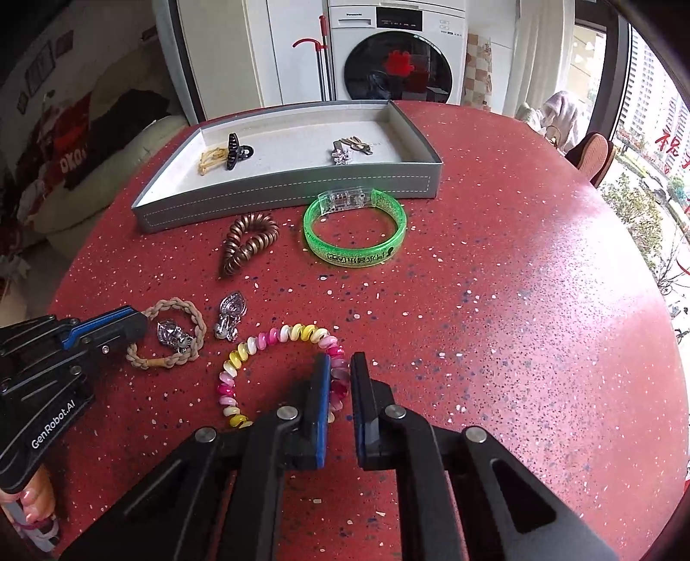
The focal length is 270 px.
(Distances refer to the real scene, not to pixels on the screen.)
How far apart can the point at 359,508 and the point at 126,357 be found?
0.542 ft

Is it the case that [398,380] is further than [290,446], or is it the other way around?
[398,380]

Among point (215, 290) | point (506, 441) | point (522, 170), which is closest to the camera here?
point (506, 441)

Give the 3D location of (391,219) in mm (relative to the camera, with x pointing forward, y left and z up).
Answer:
(199, -42, 59)

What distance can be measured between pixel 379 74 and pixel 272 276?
120.4cm

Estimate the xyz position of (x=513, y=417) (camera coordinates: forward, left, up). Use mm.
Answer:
(111, -97, -68)

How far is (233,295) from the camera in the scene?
0.16m

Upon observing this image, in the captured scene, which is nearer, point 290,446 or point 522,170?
point 290,446

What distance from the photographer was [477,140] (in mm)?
295

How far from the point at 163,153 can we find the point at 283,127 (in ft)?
0.83

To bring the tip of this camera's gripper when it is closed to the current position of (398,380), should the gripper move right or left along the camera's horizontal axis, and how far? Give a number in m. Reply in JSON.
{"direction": "right", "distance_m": 0.031}

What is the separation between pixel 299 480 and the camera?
105mm

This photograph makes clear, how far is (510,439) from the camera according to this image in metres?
0.10

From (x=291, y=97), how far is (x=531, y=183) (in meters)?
1.22

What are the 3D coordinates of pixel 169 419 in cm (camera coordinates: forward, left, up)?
(12.2, 10.0, -7.4)

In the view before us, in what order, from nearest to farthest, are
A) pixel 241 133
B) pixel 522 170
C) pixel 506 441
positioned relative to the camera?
pixel 506 441 < pixel 522 170 < pixel 241 133

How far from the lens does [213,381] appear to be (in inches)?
5.34

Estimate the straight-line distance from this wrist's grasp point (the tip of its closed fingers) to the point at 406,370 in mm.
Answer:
36

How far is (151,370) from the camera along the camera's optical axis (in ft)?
0.46

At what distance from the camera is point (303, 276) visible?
173 mm

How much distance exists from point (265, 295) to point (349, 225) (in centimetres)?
8.3

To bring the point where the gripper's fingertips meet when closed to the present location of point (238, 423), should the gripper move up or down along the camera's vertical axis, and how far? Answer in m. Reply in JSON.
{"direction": "down", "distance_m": 0.030}

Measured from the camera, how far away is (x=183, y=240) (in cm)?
20.7

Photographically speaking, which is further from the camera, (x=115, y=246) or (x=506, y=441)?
(x=115, y=246)

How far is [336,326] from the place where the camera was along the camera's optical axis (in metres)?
0.15

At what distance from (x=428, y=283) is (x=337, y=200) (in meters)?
0.10

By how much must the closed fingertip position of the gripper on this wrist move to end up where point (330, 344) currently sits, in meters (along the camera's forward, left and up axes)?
(0.007, 0.005, 0.011)
